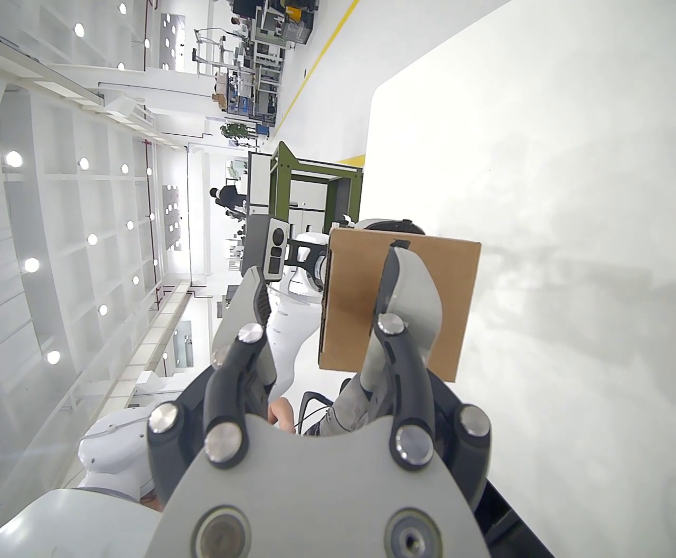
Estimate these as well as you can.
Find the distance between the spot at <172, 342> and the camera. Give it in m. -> roughly 5.58 m
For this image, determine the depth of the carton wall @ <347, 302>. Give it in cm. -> roughly 16 cm
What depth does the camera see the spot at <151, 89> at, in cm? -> roughly 395 cm
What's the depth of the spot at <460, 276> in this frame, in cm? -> roughly 16 cm
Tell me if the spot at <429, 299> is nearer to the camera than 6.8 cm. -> nope
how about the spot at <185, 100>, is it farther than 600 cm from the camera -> nope
